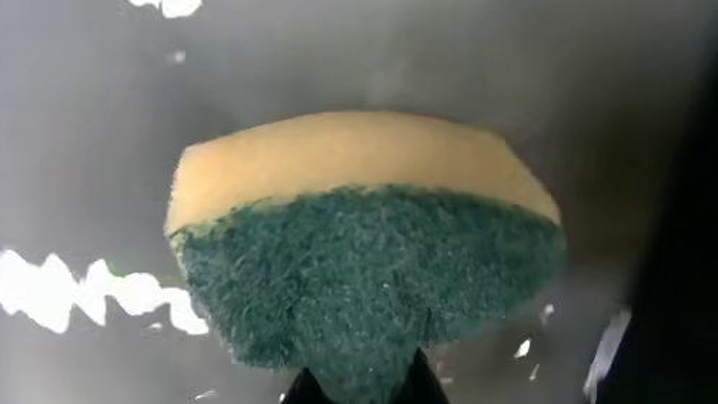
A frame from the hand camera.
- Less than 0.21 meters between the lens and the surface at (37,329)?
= Yep.
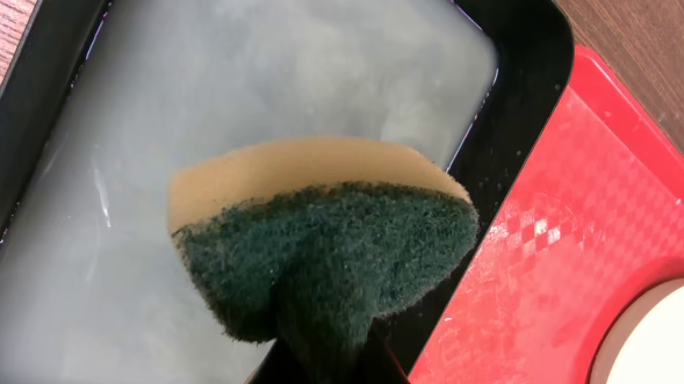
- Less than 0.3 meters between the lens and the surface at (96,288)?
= Yep.
